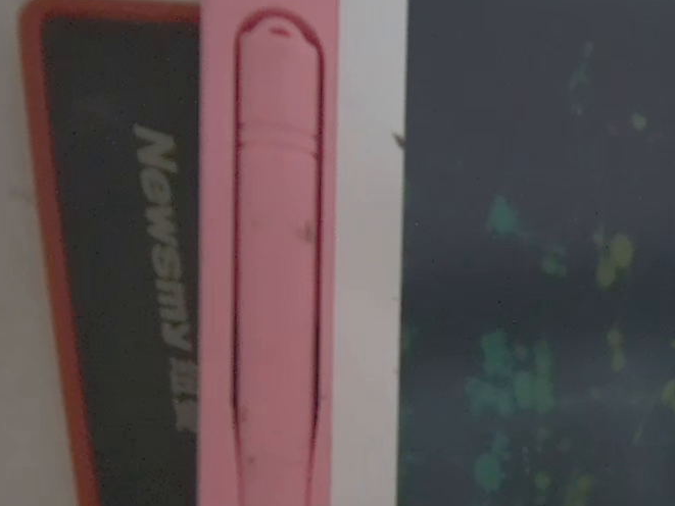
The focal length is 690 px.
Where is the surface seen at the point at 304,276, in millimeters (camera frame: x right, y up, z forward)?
(-4, -4, 97)

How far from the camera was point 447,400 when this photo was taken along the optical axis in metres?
0.099

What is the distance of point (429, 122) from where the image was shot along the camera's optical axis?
4.00 inches

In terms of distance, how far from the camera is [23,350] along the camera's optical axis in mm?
104

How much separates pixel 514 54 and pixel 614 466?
0.061m

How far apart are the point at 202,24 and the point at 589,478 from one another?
81 millimetres

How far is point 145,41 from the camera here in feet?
0.349

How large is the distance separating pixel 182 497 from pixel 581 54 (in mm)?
84

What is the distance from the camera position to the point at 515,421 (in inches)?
3.92

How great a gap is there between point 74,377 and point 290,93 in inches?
1.82

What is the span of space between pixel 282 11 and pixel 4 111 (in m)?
0.039

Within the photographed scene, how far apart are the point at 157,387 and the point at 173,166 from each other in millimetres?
28

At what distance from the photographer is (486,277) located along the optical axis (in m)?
0.101

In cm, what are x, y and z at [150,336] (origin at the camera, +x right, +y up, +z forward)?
(-2.5, -1.2, 10.2)

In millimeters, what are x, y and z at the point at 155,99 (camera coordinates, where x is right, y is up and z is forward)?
(-23, 18, 105)

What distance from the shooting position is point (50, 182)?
104 millimetres

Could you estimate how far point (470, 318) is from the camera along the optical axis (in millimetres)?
100

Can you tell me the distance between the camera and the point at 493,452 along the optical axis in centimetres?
9.9
